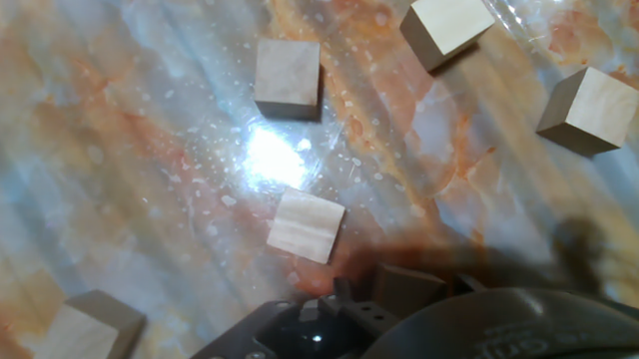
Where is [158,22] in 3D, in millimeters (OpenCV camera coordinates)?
(-89, -85, 241)

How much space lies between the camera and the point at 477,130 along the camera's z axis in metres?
0.242

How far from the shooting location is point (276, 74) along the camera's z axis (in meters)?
0.211

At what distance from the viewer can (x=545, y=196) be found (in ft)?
0.791

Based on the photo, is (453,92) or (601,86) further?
(453,92)

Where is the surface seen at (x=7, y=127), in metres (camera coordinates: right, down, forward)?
(-0.166, -0.028, 0.236)

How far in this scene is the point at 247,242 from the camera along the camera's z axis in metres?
0.236

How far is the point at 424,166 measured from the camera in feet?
0.790

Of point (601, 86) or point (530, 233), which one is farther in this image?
point (530, 233)

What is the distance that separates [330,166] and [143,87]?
0.352 ft

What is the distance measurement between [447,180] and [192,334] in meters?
0.155

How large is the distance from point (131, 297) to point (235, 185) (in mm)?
78

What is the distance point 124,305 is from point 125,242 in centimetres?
3.2

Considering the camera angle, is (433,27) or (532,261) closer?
(433,27)

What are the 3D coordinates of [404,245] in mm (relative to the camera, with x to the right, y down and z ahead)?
(42, 34, 238)

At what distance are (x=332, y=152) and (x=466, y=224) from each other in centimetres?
8.1

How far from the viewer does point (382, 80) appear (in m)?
0.243

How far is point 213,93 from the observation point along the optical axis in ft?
0.788

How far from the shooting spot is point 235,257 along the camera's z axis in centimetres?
23.5

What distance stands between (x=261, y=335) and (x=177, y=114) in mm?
160

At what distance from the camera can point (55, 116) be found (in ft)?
0.778
